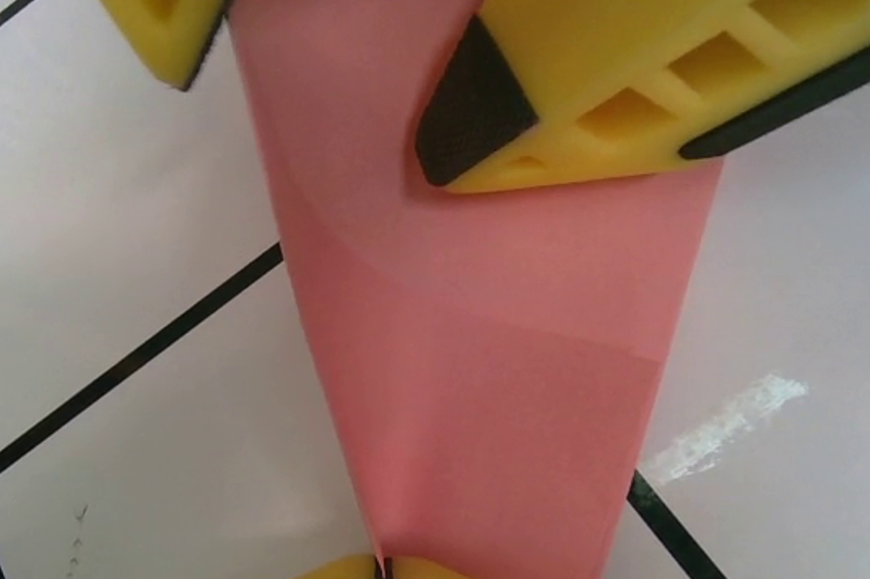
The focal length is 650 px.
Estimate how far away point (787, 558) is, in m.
0.088
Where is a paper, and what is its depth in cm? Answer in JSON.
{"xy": [488, 332], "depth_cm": 10.4}
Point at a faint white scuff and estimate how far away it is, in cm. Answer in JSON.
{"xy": [695, 451], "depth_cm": 9.4}
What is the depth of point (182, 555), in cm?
10.8
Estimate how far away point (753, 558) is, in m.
0.089
